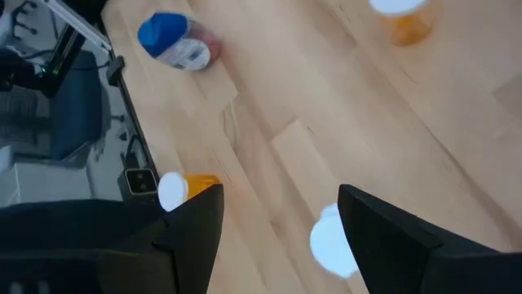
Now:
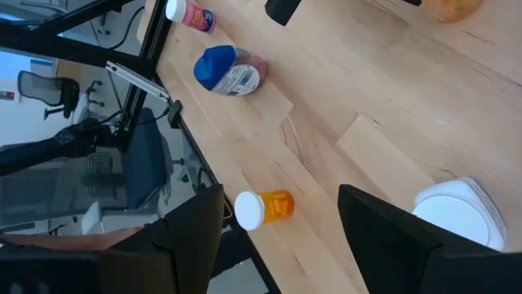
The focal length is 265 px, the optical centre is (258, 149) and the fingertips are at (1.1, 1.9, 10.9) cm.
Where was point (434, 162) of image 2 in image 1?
[349, 177]
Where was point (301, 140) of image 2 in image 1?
[239, 129]
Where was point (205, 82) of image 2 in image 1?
[150, 48]
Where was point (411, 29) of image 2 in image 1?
[358, 50]
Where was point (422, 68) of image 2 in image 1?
[360, 89]
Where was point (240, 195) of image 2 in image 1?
[166, 175]
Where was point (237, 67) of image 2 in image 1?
[187, 40]
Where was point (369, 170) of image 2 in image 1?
[294, 173]
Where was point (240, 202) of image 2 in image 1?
[165, 182]
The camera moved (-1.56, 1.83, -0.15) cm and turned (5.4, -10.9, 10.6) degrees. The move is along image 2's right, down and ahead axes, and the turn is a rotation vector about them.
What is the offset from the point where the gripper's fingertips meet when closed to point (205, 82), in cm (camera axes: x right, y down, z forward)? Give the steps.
In image 1: (150, 48)
Lens distortion: small
Corrected for the turn = (150, 48) rotated by (-5.4, 10.9, -10.6) degrees = (194, 96)
Parallax in y = 96 - 82 = 14 px
Pixels from centre = 96 - 149 = -53 px
Depth = (focal length * move down - pixels from centre * move ahead) / parallax = (265 * 1.83 - (-53) * (-0.15)) / 14 = (484.95 - 7.95) / 14 = 477 / 14 = 34.1 cm
Right of the camera = (x - centre x) * depth / focal length = (205 - 258) * 34.1 / 265 = -6.8 cm
Down from the camera = (y - centre y) * depth / focal length = (82 - 149) * 34.1 / 265 = -8.6 cm
Offset = (right, down, depth) - fingertips = (-6.8, -8.6, 34.1) - (1.1, 1.9, 10.9) = (-7.9, -10.5, 23.2) cm
Between the fingers? no
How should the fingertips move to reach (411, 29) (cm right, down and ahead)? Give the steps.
In image 1: (358, 50)
Lens distortion: small
Corrected for the turn = (358, 50) rotated by (-5.4, 10.9, -10.6) degrees = (396, 48)
Parallax in y = 48 - 29 = 19 px
Pixels from centre = 48 - 149 = -101 px
Depth = (focal length * move down - pixels from centre * move ahead) / parallax = (265 * 1.83 - (-101) * (-0.15)) / 19 = (484.95 - 15.15) / 19 = 469.8 / 19 = 24.7 cm
Right of the camera = (x - centre x) * depth / focal length = (411 - 258) * 24.7 / 265 = 14.3 cm
Down from the camera = (y - centre y) * depth / focal length = (29 - 149) * 24.7 / 265 = -11.2 cm
Offset = (right, down, depth) - fingertips = (14.3, -11.2, 24.7) - (1.1, 1.9, 10.9) = (13.2, -13.1, 13.8) cm
Between the fingers? no
